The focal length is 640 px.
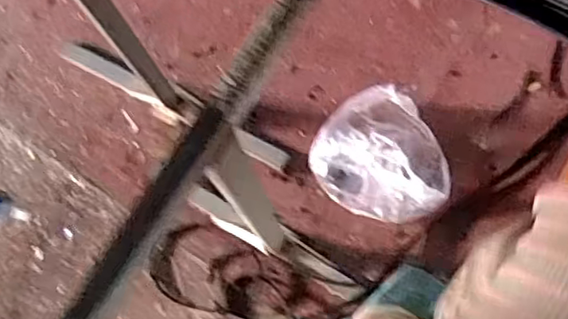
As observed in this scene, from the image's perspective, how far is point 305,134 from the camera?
1.461m

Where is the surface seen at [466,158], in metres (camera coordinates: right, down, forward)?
(0.415, -0.002, 1.431)

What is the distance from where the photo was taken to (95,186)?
146.3 centimetres

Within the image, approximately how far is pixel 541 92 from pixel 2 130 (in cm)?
126.1

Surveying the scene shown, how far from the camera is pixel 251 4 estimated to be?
1600 mm

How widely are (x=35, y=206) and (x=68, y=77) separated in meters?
0.321

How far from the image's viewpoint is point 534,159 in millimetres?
1426

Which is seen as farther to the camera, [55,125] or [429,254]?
[55,125]

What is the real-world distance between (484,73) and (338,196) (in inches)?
17.89

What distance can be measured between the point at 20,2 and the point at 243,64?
126.5 cm

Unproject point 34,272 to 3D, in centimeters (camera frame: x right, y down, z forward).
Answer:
(-54.3, 24.5, 141.9)

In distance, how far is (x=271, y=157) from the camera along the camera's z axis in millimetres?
1437

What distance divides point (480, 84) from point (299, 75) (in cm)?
42.3

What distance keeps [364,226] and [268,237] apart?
0.697ft

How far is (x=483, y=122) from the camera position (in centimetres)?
144.7

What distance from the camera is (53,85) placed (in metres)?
1.547

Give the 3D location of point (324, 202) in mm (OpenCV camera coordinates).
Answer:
(92, 95, 1417)

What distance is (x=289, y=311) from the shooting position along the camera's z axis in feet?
4.465

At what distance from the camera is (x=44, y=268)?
4.663ft
